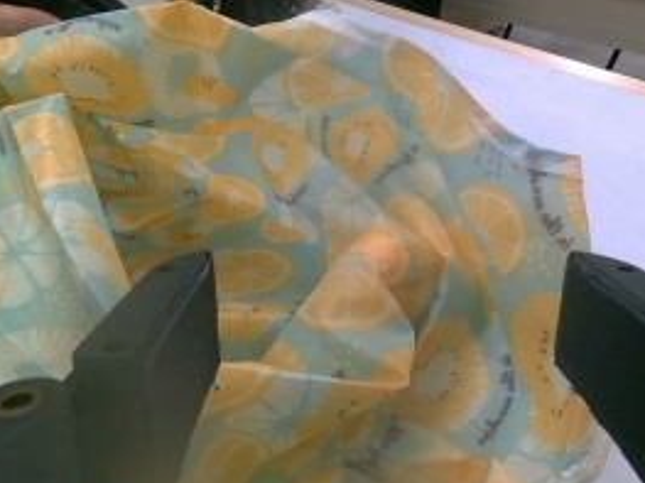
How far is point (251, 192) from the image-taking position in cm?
20.7

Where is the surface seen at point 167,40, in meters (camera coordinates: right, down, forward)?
(-0.053, -0.070, 0.188)

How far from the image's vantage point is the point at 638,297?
0.077 m

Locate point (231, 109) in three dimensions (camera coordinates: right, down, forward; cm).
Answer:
(-3.4, -4.9, 20.2)

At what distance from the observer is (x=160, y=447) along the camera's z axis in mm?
73

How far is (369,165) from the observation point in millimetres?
190

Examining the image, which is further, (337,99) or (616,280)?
(337,99)

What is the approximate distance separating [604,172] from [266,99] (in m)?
0.257

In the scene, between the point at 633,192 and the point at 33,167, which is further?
the point at 633,192

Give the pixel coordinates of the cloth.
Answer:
(312, 241)

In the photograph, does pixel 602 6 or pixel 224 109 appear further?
pixel 602 6

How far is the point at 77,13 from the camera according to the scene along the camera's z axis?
0.374 m

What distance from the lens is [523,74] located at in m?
0.464

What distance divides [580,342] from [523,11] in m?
1.634

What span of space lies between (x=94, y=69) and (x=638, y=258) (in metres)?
0.284

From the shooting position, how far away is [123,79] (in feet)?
0.622

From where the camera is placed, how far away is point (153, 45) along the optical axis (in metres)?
0.187

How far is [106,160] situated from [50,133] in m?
0.040
